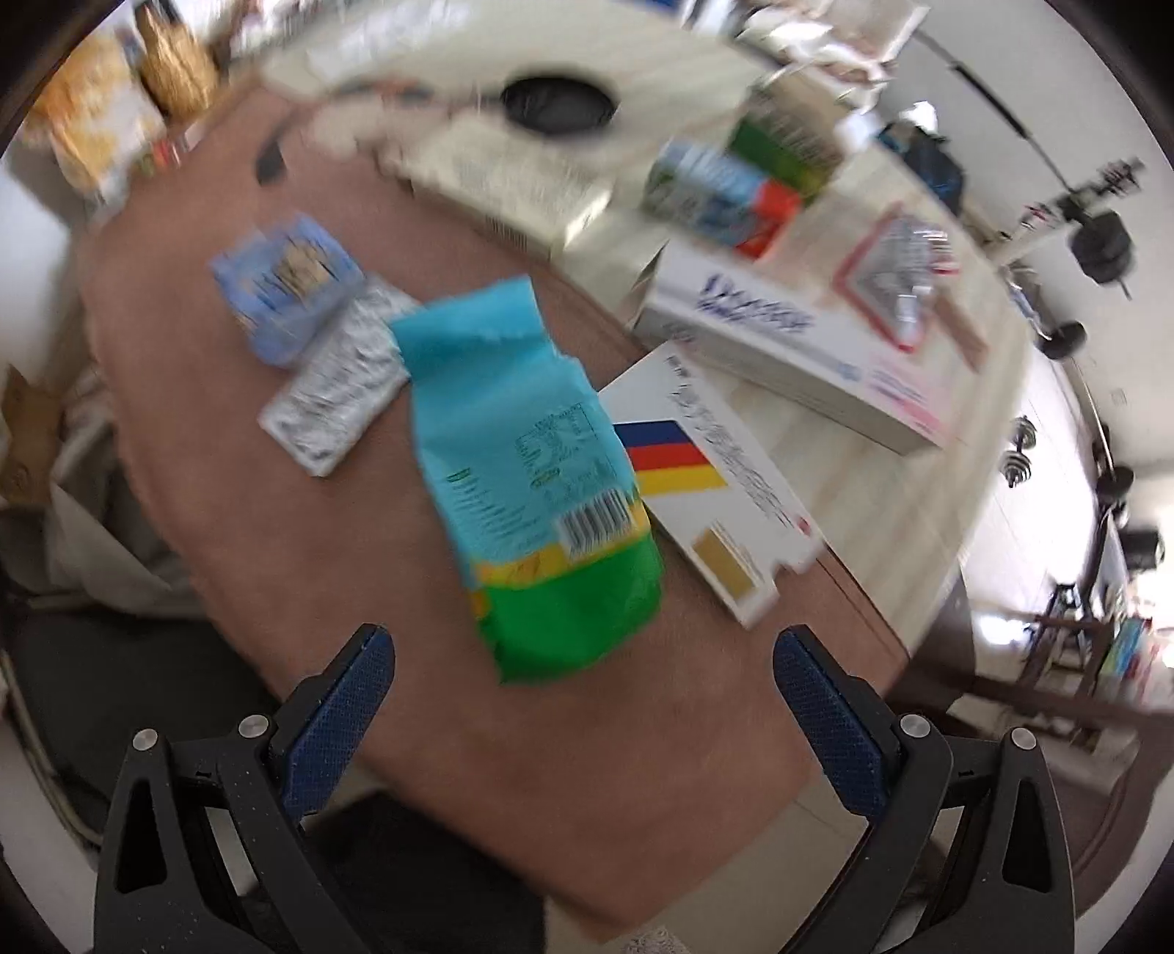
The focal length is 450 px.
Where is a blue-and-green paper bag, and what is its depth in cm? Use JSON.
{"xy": [529, 485], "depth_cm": 19.4}
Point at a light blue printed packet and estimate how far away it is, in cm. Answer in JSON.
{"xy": [287, 287], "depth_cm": 21.3}
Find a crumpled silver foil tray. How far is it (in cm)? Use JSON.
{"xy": [338, 382], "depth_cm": 22.6}
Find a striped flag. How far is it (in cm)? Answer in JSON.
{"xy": [712, 478], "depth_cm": 23.0}
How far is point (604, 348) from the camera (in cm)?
24.0
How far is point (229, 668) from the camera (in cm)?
21.2
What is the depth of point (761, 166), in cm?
23.8
